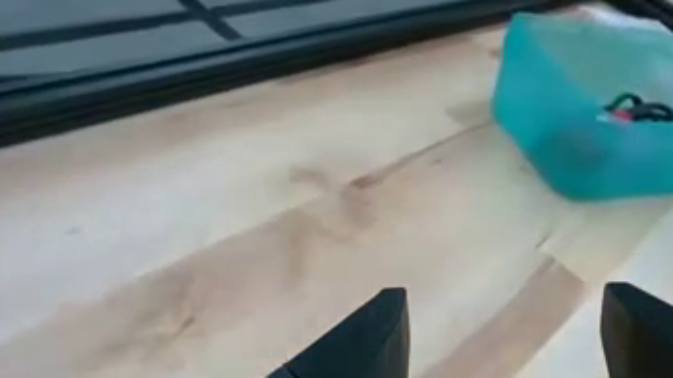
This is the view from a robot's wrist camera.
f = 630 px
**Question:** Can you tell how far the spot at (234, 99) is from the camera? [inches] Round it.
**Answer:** The spot at (234, 99) appears at a camera distance of 15 in.

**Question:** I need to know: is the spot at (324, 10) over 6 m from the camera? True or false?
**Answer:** false

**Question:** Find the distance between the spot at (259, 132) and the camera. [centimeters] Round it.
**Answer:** Relative to the camera, the spot at (259, 132) sits at a depth of 35 cm.

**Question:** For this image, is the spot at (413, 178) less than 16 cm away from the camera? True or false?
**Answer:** false

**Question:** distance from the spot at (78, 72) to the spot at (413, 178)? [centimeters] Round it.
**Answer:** From the spot at (78, 72) to the spot at (413, 178) it is 18 cm.

